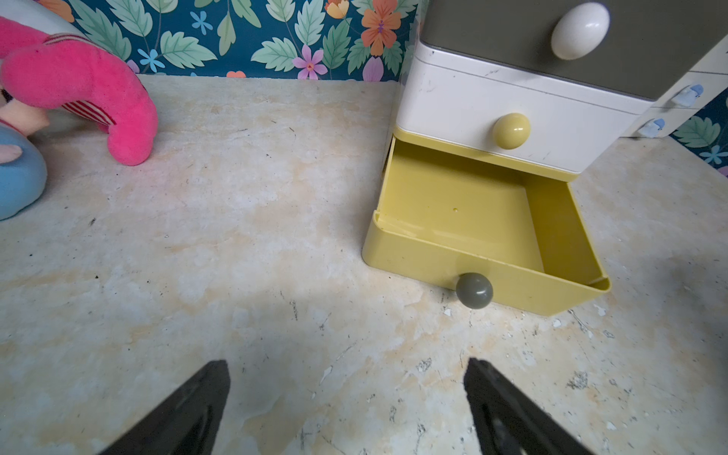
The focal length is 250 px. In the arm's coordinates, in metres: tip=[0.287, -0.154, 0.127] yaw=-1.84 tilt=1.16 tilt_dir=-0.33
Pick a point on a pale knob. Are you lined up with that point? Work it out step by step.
Pale knob: pixel (580, 32)
Where the gripper would land, going straight down: (330, 410)
Error right in the image ≈ 0.139 m
Error up in the image ≈ 0.175 m
Image right, in the arm's axes = (cos(yaw), sin(yaw)) = (cos(-1.84), sin(-1.84)) = (-0.266, -0.964)
Image up, in the arm's axes = (-sin(yaw), cos(yaw)) = (0.964, -0.266)
Move = error right × image right + error up × image up = 0.139 × (-0.266, -0.964) + 0.175 × (0.964, -0.266) = (0.132, -0.181) m
New position = tip + move = (0.287, -0.154) + (0.132, -0.181) = (0.419, -0.335) m
Length of the move = √(0.132² + (-0.181)²) = 0.224 m
Lined up (within 0.02 m)? 0.224 ≥ 0.02, so no
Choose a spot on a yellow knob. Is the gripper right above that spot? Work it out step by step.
Yellow knob: pixel (512, 130)
Where the gripper would land, going straight down: (330, 410)
Error right in the image ≈ 0.138 m
Error up in the image ≈ 0.178 m
Image right, in the arm's axes = (cos(yaw), sin(yaw)) = (cos(-1.84), sin(-1.84)) = (-0.266, -0.964)
Image up, in the arm's axes = (-sin(yaw), cos(yaw)) = (0.964, -0.266)
Move = error right × image right + error up × image up = 0.138 × (-0.266, -0.964) + 0.178 × (0.964, -0.266) = (0.135, -0.180) m
New position = tip + move = (0.287, -0.154) + (0.135, -0.180) = (0.422, -0.334) m
Length of the move = √(0.135² + (-0.180)²) = 0.225 m
Lined up (within 0.02 m)? 0.225 ≥ 0.02, so no
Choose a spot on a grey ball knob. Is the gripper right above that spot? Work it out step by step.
Grey ball knob: pixel (474, 288)
Where the gripper would land, going straight down: (330, 410)
Error right in the image ≈ 0.111 m
Error up in the image ≈ 0.076 m
Image right, in the arm's axes = (cos(yaw), sin(yaw)) = (cos(-1.84), sin(-1.84)) = (-0.266, -0.964)
Image up, in the arm's axes = (-sin(yaw), cos(yaw)) = (0.964, -0.266)
Move = error right × image right + error up × image up = 0.111 × (-0.266, -0.964) + 0.076 × (0.964, -0.266) = (0.044, -0.127) m
New position = tip + move = (0.287, -0.154) + (0.044, -0.127) = (0.331, -0.281) m
Length of the move = √(0.044² + (-0.127)²) = 0.134 m
Lined up (within 0.02 m)? 0.134 ≥ 0.02, so no
